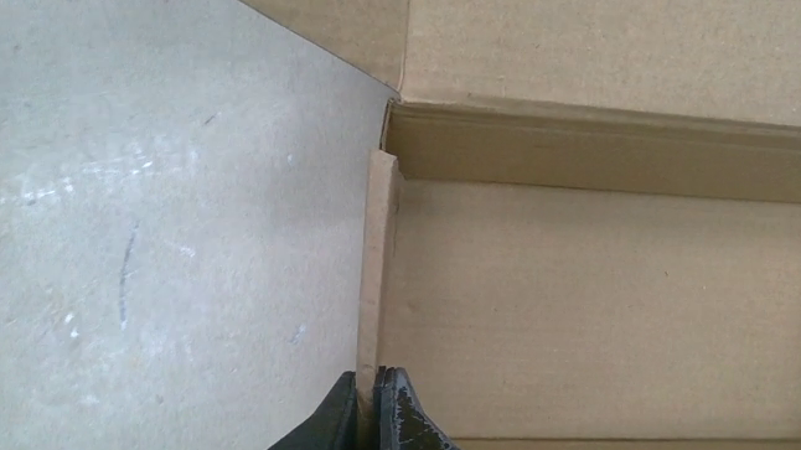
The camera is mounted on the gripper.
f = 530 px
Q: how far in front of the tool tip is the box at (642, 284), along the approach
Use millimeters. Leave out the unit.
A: 47
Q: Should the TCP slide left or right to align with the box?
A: right
